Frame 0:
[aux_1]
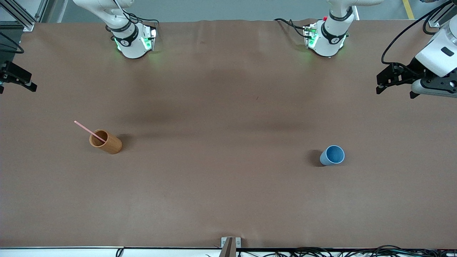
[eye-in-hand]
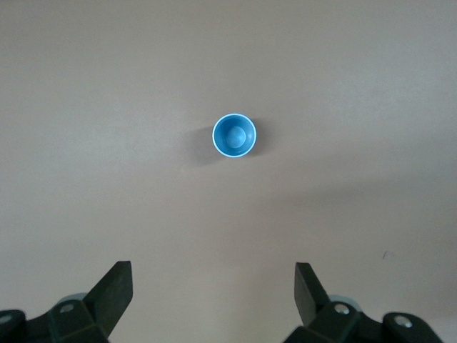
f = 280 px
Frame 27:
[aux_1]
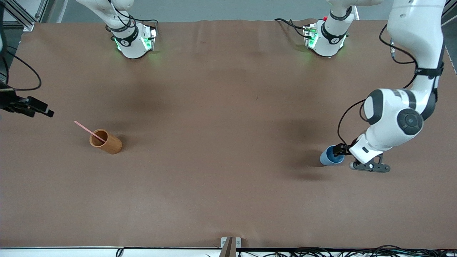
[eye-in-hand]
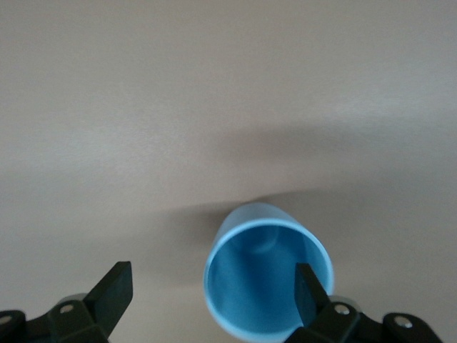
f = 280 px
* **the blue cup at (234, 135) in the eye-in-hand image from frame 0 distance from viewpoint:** 58cm
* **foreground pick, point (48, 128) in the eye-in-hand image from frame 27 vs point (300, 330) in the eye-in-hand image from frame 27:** point (300, 330) in the eye-in-hand image from frame 27
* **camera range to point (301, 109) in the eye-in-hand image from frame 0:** 59cm
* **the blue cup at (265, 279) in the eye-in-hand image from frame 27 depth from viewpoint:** 22cm
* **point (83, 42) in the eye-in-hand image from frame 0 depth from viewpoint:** 58cm
